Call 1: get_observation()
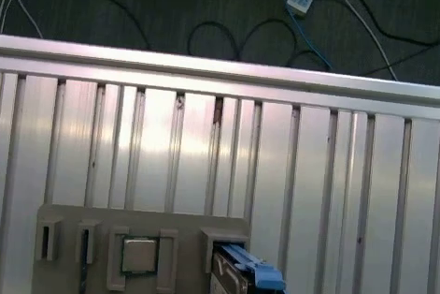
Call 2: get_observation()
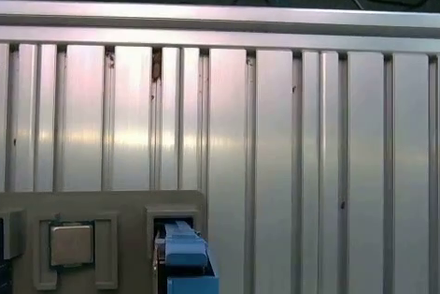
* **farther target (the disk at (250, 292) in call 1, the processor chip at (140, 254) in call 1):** The processor chip
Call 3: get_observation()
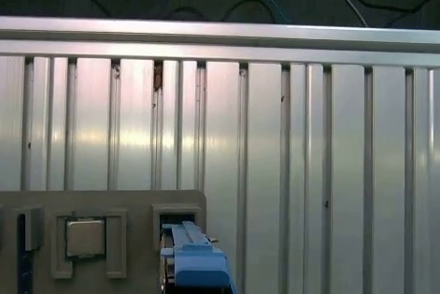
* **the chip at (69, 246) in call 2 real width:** 3.3 cm
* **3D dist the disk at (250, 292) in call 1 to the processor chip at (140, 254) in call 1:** 15.5 cm
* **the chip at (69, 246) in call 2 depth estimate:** 28.7 cm
